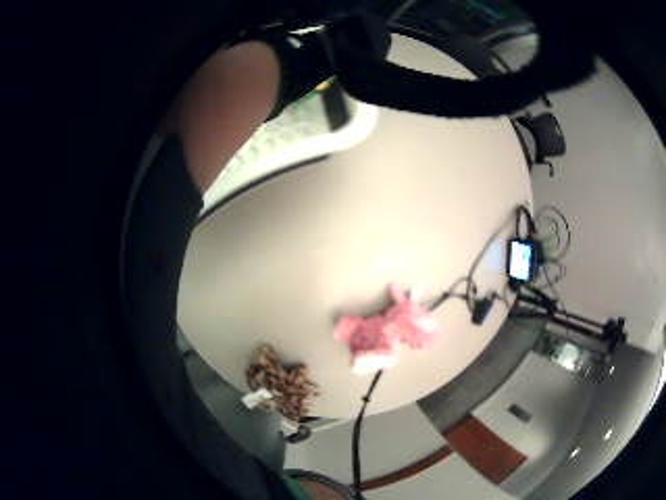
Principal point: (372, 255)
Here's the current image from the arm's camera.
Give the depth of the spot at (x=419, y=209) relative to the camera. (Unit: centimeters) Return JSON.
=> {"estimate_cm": 26.3}
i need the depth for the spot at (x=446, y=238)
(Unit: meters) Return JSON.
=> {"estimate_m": 0.291}
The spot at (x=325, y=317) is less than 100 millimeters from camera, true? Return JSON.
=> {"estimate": false}
